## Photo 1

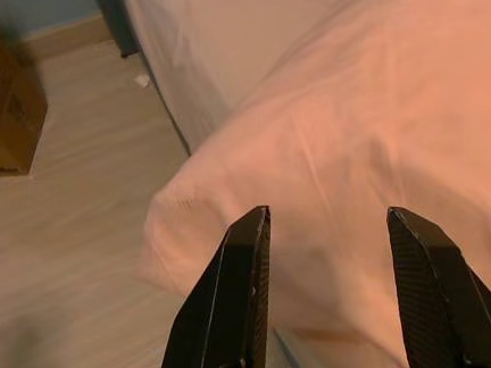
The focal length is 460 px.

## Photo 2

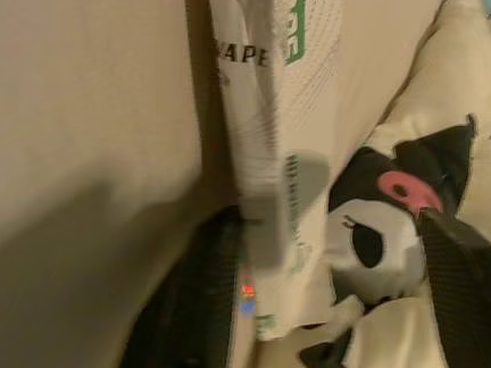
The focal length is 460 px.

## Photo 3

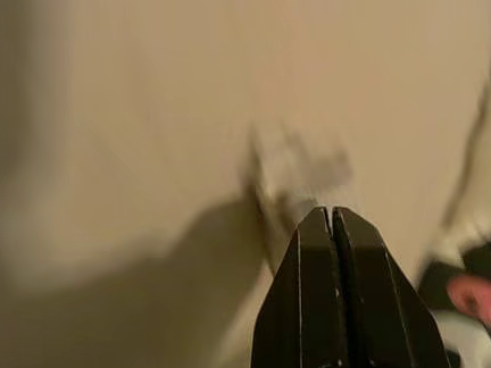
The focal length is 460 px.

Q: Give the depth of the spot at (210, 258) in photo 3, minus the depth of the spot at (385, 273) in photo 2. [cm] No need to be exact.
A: -12 centimetres.
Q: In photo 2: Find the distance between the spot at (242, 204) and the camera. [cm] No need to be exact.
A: 11 centimetres.
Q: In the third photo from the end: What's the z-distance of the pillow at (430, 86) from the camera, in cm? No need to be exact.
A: 26 centimetres.
